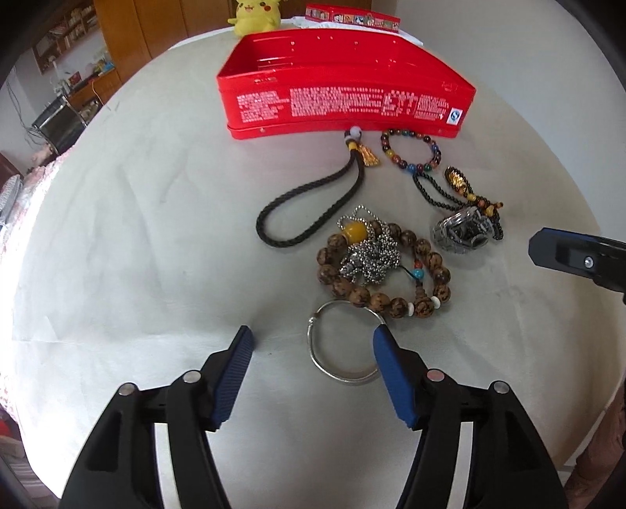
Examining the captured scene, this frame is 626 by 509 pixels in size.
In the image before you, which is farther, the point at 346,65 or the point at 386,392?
the point at 346,65

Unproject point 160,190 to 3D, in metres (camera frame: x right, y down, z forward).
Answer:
(-0.134, -0.067, 0.173)

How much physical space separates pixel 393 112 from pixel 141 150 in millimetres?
276

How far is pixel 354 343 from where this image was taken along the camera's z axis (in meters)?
0.13

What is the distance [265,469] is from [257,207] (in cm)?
16.8

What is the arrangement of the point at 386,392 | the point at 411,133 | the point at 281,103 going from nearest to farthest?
the point at 386,392 → the point at 281,103 → the point at 411,133

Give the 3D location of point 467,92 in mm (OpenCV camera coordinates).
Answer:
(150, -169, 150)

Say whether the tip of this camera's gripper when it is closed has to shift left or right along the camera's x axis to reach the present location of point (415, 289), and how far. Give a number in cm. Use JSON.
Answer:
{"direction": "right", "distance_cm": 6.3}

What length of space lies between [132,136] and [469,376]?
0.43 m

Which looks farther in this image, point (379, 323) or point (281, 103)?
point (281, 103)

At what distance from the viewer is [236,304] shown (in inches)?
5.27

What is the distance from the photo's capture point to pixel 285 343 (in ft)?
0.41

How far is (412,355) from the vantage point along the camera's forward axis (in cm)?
8.8

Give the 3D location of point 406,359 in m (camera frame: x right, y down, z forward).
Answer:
(0.037, 0.037, 0.086)

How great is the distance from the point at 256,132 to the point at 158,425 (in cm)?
24.2

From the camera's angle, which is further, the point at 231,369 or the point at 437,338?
the point at 437,338

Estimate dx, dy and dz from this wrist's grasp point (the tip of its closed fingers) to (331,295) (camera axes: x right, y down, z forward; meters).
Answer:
(0.011, -0.018, 0.006)

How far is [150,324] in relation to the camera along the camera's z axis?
126 mm

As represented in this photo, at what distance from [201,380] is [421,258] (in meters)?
0.14

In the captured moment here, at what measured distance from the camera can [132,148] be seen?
0.21m

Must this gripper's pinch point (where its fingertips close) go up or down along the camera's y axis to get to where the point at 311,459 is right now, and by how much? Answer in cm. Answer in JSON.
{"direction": "down", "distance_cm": 6.9}

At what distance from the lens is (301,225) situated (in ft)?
0.51

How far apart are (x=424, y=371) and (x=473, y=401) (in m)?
0.02

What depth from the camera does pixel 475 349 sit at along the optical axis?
121 millimetres

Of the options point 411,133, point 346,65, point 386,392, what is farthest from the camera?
point 411,133

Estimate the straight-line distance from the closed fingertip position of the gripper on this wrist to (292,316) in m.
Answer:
0.01

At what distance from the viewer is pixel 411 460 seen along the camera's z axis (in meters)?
0.10
